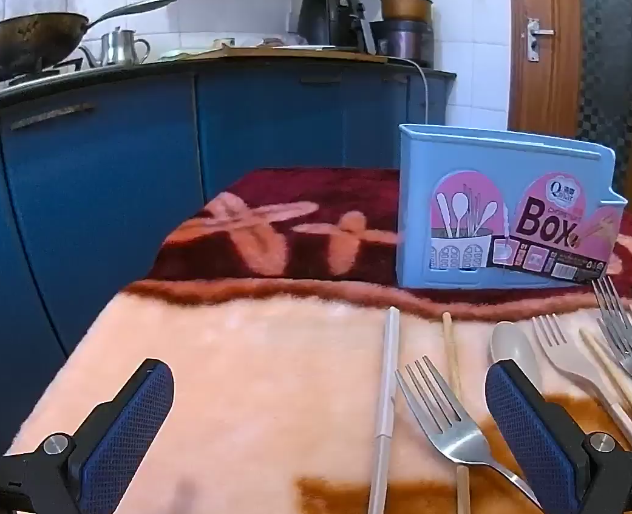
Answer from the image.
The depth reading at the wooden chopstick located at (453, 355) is 188mm.
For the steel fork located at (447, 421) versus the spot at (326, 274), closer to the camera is the steel fork located at (447, 421).
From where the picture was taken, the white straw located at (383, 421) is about 152mm away.
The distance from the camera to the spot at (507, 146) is 207mm.
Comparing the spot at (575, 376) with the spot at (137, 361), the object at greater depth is the spot at (137, 361).
